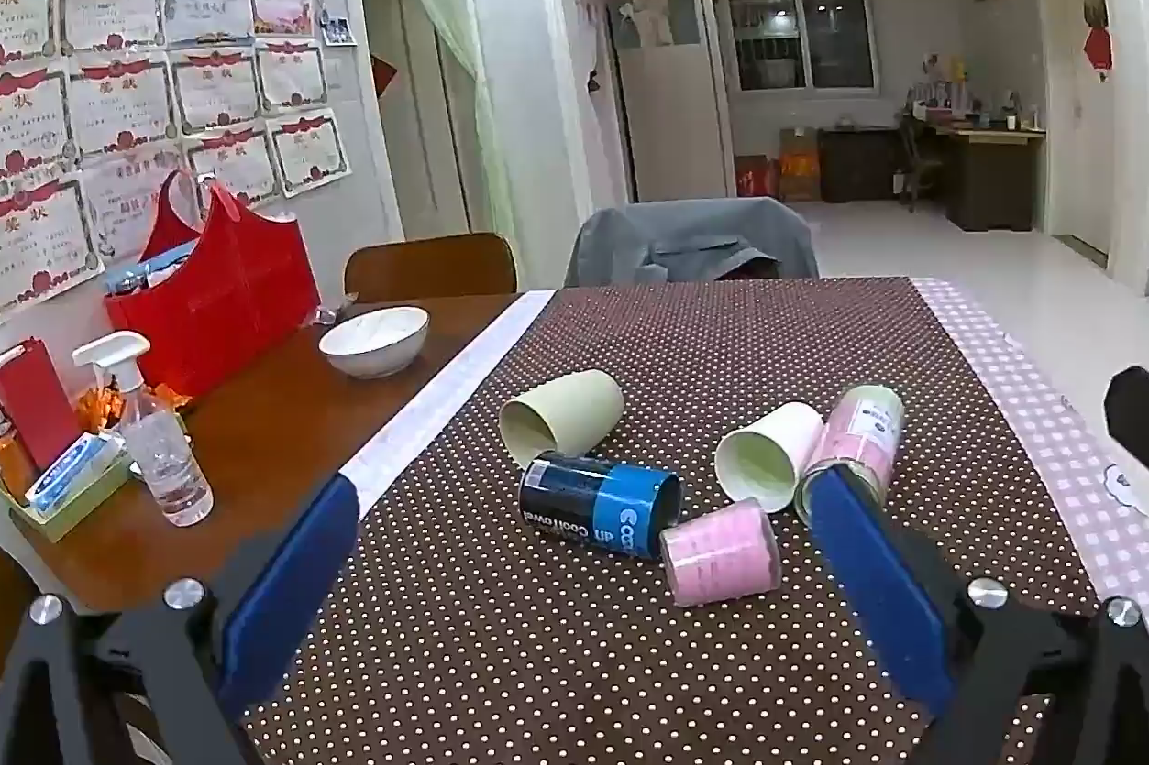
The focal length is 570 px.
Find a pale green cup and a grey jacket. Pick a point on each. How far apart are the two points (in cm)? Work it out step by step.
Pale green cup: at (564, 415), depth ≈ 48.0 cm
Grey jacket: at (692, 244), depth ≈ 112.6 cm
Gap across the image ≈ 33.5 cm
Depth gap = 112.6 - 48.0 = 64.6 cm
Distance = sqrt(gap across the image^2 + depth gap^2) = sqrt(33.5^2 + 64.6^2) = 72.8 cm
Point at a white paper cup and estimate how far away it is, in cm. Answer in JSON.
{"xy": [766, 454], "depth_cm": 41.6}
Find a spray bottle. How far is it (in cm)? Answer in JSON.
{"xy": [151, 436], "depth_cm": 44.1}
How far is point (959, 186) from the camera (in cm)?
329.0
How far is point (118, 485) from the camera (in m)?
0.525
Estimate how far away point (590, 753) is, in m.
0.238
